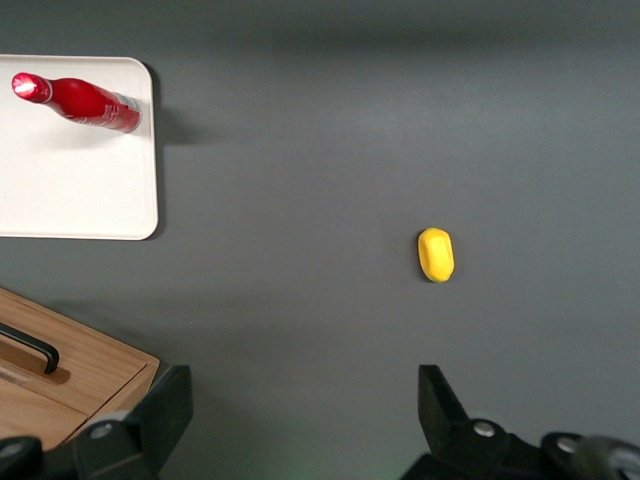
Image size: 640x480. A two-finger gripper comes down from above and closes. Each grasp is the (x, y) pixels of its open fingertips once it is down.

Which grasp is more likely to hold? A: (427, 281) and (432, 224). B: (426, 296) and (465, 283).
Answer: A

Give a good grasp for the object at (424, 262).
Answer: [[412, 257], [454, 249]]

